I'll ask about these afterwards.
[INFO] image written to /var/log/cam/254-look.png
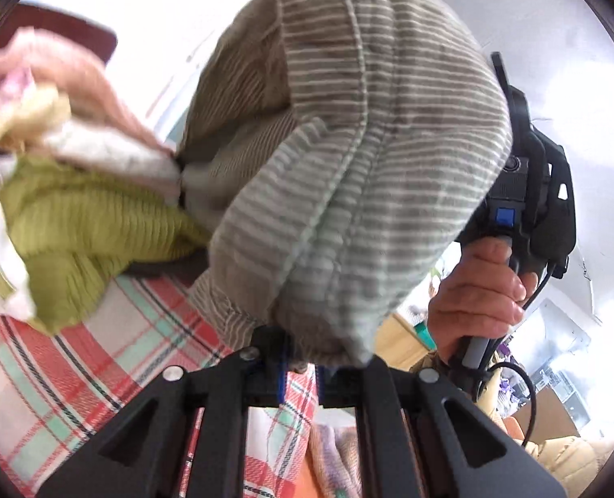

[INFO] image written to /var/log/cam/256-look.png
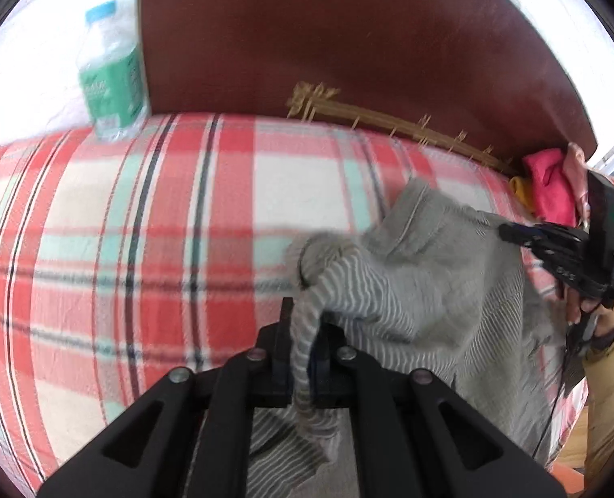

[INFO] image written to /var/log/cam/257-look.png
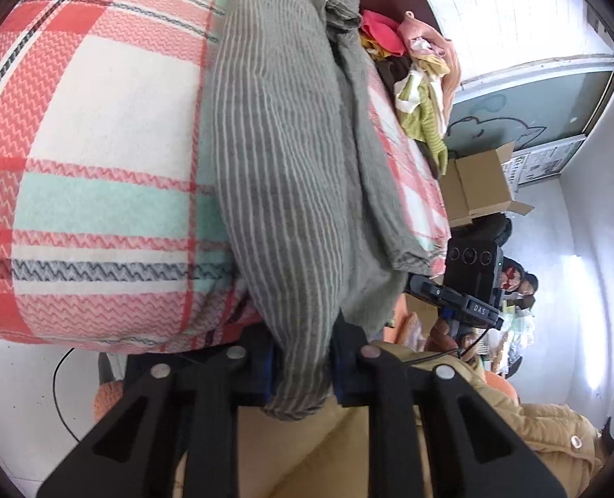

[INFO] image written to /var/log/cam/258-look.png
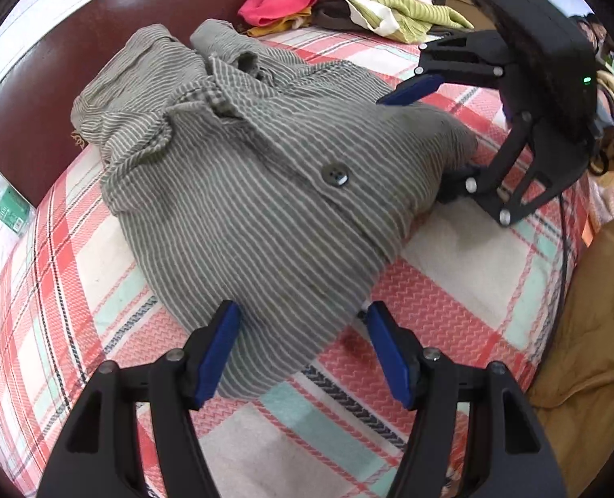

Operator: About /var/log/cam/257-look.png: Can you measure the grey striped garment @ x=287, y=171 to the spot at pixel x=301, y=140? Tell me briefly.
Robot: About 26 mm, straight-line.
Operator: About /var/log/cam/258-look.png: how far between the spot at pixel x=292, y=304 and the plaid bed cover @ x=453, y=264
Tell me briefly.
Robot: Straight line: 114 mm.
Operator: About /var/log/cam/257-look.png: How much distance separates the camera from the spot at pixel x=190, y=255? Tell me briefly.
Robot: About 95 mm from the camera.
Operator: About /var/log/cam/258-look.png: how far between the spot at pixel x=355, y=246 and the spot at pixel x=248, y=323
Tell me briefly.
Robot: Close to 68 mm.
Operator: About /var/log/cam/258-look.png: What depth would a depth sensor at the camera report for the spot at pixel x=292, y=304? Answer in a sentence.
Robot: It's about 119 mm away.
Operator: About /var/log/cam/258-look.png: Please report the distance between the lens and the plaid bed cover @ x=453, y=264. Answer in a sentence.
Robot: It's 150 mm away.
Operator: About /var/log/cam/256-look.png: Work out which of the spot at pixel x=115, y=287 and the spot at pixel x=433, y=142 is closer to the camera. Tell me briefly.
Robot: Going with the spot at pixel x=115, y=287.
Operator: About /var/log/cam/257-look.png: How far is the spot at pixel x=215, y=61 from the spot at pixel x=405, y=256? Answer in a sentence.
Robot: They're about 188 mm apart.
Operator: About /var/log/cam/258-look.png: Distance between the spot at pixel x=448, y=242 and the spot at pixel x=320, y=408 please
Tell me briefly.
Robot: About 139 mm apart.
